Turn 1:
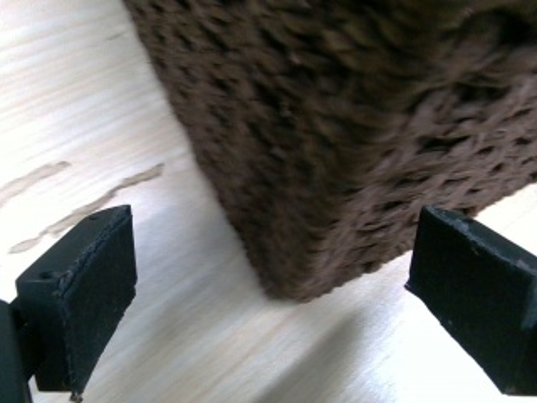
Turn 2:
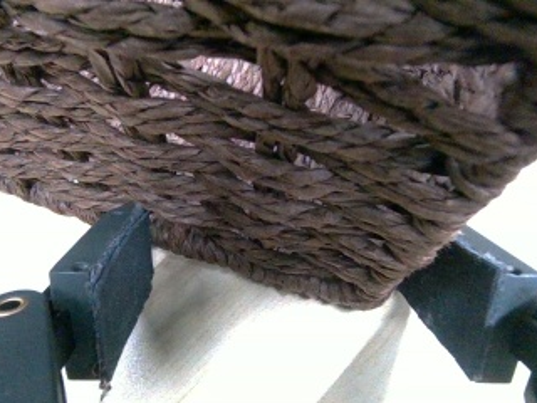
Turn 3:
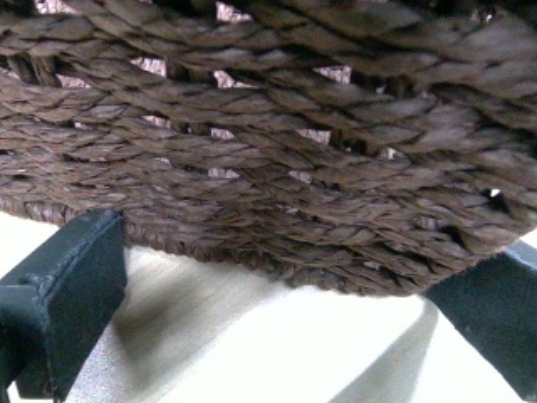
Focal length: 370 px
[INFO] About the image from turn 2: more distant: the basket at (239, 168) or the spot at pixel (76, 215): spot at pixel (76, 215)
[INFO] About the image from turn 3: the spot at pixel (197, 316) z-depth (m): 0.101
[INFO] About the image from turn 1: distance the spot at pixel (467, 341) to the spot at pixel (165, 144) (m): 0.121
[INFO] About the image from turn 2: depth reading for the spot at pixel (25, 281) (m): 0.099
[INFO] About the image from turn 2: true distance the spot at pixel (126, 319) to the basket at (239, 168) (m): 0.038
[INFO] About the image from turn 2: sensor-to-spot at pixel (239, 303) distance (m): 0.102
